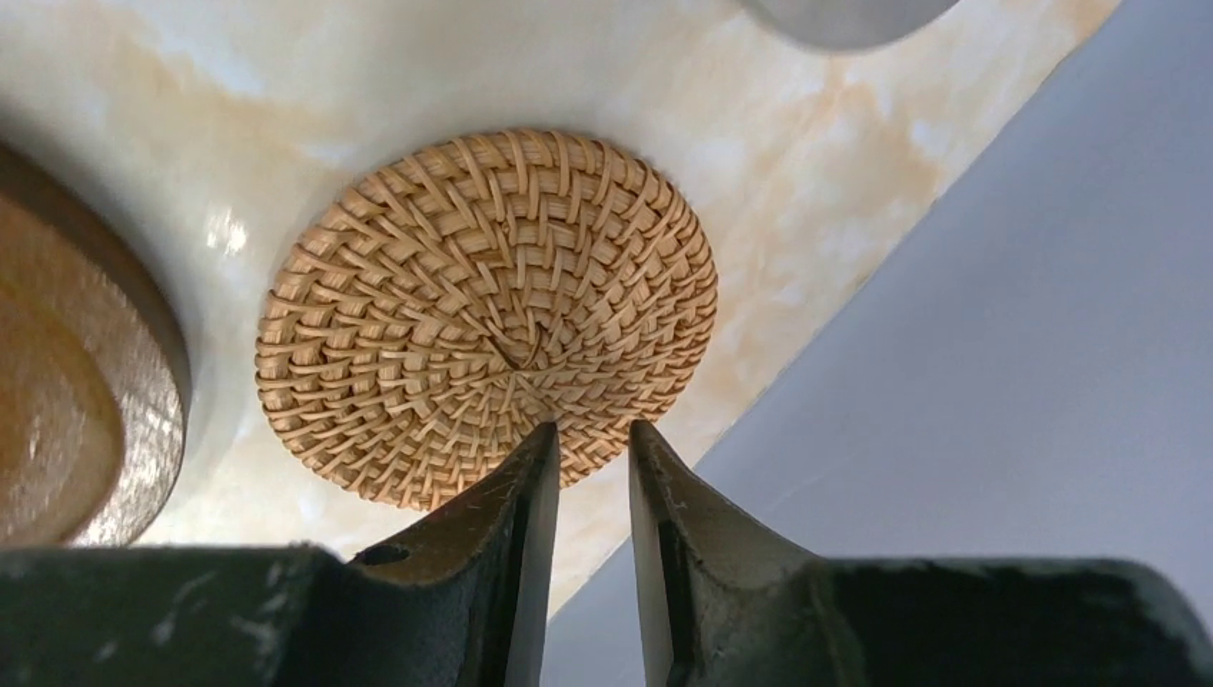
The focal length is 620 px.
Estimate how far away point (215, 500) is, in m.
0.131
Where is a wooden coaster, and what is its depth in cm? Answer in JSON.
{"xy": [95, 371], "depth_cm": 9.4}
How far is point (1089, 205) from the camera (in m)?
0.184
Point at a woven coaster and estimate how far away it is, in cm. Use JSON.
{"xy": [491, 304], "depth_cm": 12.2}
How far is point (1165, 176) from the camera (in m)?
0.174
